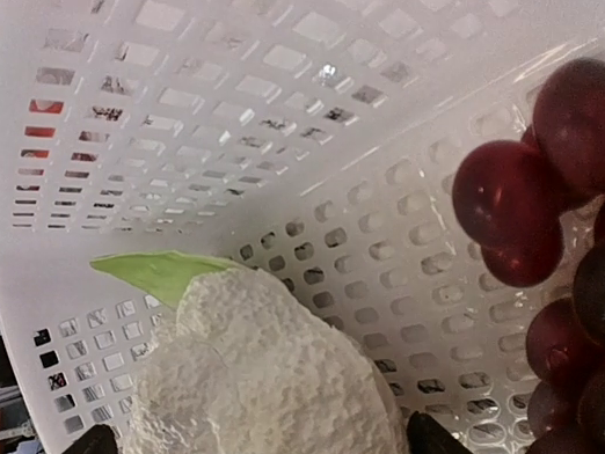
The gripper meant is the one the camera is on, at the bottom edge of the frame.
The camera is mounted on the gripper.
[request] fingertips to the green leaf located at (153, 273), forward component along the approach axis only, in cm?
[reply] 5.6 centimetres
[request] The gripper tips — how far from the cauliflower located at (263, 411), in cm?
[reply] 1.6 centimetres
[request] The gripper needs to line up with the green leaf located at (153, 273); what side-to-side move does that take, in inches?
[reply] 1.4 inches to the left
